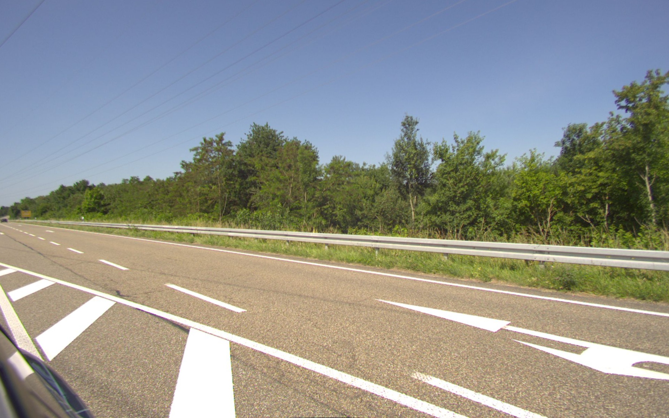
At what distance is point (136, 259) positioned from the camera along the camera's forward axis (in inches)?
457

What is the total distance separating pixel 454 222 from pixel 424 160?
2926 millimetres

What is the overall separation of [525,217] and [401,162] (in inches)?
282

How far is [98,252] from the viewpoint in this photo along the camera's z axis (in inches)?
572

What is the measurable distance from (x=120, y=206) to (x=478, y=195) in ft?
175

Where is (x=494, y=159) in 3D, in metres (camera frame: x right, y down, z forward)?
(7.46, -2.14, 15.65)

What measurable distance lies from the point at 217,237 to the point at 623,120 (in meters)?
15.3

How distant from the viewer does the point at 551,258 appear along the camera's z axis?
21.4 ft

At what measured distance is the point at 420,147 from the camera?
1600 centimetres

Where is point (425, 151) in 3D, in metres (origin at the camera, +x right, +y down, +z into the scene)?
(4.40, -2.51, 15.93)

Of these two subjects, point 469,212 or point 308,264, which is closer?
point 308,264

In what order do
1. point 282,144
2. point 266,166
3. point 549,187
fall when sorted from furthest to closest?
point 282,144, point 266,166, point 549,187

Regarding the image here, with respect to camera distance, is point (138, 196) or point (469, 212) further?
point (138, 196)

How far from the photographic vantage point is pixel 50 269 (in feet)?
32.7

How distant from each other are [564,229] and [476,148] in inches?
194

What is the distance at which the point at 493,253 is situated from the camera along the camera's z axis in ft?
23.8

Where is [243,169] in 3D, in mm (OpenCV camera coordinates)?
(-9173, -4004, 37167)

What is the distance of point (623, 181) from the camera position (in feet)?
41.4

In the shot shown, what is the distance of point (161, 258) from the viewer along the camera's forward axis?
11.9 m

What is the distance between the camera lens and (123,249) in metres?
15.6

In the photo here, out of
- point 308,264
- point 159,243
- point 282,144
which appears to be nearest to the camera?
point 308,264

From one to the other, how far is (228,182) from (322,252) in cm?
3064

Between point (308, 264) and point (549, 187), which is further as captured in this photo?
point (549, 187)
